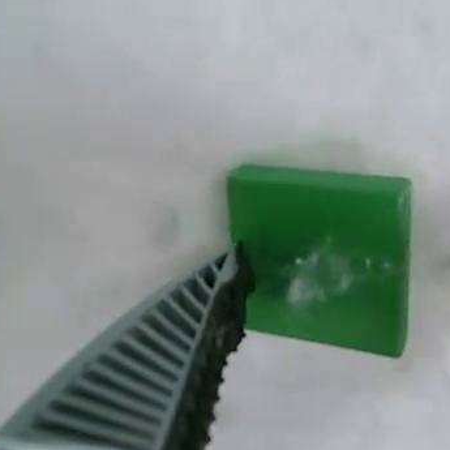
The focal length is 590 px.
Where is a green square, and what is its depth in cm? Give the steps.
Pixel: (320, 260)
Edges: (311, 340), (323, 171)
Span in the image = √((323 - 311)² + (340 - 171)²) = 169 px
Real span ≈ 3.5 cm
Distance = focal length · real span / span in the image = 590 · 3.5 / 169 = 12.2 cm
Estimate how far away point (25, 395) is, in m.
0.14
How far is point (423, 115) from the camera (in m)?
0.12
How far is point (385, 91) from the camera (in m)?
0.12
